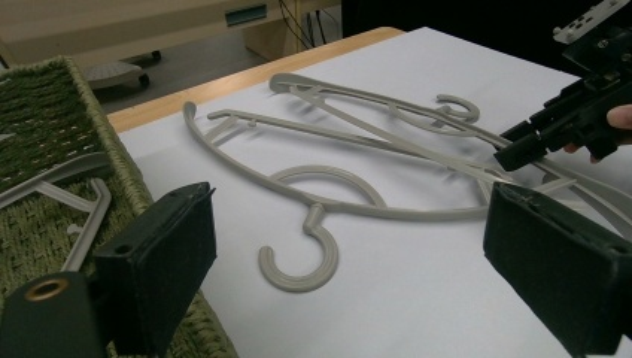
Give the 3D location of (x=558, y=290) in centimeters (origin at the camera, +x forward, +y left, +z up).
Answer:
(7.1, -5.4, -2.5)

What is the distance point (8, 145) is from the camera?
281mm

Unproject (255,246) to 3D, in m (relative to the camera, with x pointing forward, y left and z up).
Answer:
(0.276, 0.052, -0.058)

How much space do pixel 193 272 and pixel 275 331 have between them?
0.16m

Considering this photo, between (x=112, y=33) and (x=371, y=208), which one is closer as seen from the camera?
(x=371, y=208)

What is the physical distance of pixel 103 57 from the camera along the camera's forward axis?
1227 millimetres

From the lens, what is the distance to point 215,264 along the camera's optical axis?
264 mm

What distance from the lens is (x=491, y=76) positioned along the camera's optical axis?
1.640 feet

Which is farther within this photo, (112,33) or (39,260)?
(112,33)

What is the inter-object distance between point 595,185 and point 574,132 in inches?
3.41

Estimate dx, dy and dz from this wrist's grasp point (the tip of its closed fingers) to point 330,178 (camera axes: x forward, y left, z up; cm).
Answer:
(22.4, -0.4, 0.8)

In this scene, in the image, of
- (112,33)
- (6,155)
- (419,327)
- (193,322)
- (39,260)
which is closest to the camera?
(193,322)

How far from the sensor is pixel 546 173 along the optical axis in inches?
13.06

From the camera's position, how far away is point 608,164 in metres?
0.35

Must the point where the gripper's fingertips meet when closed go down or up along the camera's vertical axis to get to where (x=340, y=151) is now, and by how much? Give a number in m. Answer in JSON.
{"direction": "up", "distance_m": 0.039}

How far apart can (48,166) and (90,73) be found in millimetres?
1656

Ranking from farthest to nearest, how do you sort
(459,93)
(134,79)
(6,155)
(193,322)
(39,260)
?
(134,79) → (459,93) → (6,155) → (39,260) → (193,322)

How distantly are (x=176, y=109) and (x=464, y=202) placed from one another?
396 millimetres

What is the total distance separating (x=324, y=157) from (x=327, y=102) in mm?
120

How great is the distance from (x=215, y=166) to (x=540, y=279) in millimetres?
323

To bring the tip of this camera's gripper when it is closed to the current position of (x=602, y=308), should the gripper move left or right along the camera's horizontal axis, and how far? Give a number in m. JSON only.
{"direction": "right", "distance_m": 0.045}

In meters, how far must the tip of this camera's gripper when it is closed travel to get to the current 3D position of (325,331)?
0.15

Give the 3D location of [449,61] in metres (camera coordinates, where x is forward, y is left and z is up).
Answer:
(0.540, -0.223, 0.196)

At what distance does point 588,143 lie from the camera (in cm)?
26.4

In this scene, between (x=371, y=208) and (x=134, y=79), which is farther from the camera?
(x=134, y=79)

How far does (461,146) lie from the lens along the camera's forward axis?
1.228 ft

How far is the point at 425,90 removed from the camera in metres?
0.47
